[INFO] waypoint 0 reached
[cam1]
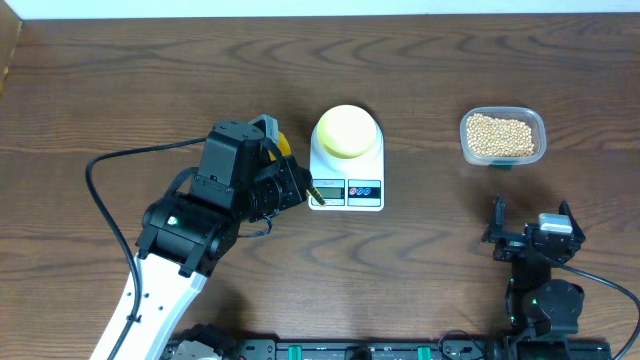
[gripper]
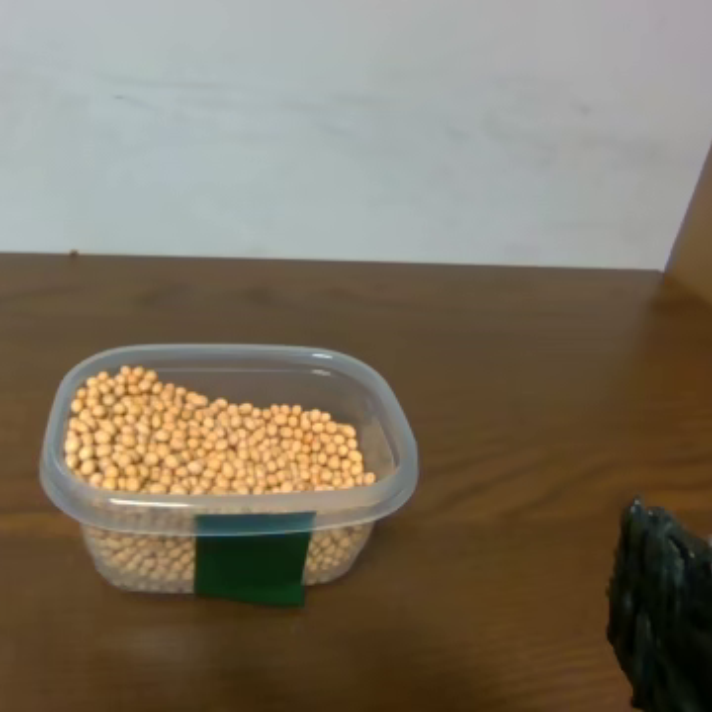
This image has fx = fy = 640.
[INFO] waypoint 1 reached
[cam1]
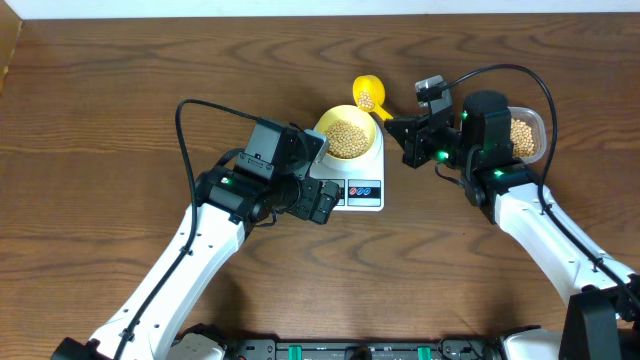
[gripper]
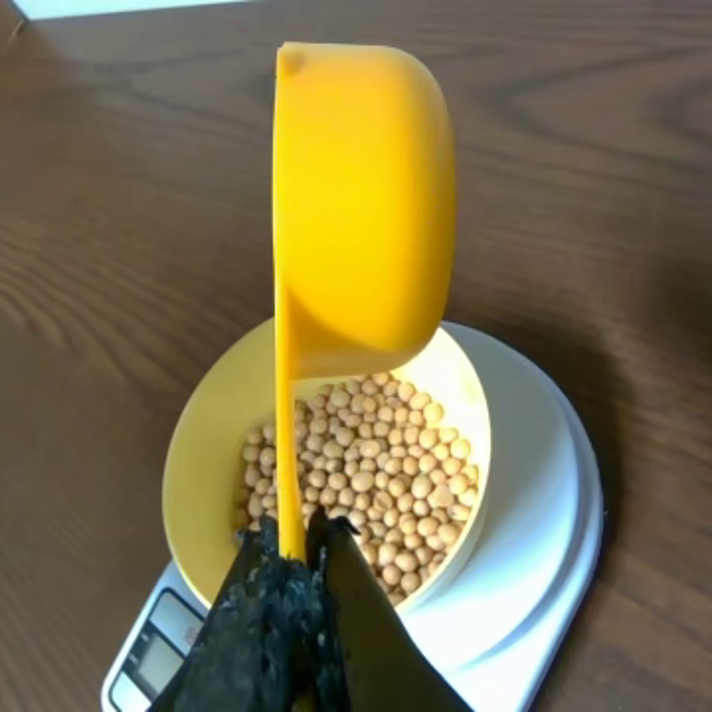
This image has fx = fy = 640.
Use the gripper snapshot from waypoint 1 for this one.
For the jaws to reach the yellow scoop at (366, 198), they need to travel 0.01 metres right, 0.05 metres up and 0.03 metres forward.
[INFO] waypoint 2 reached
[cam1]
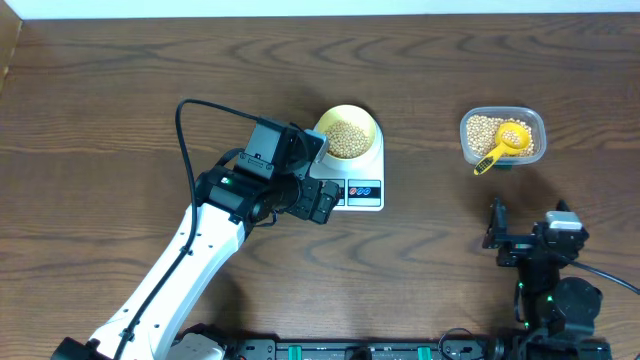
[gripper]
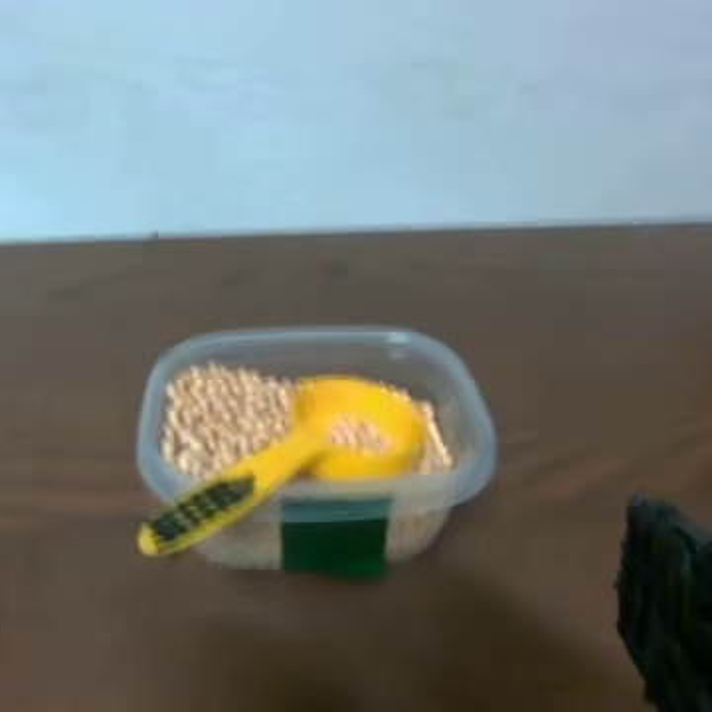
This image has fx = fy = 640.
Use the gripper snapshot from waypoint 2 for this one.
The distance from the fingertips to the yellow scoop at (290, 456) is 0.17 metres.
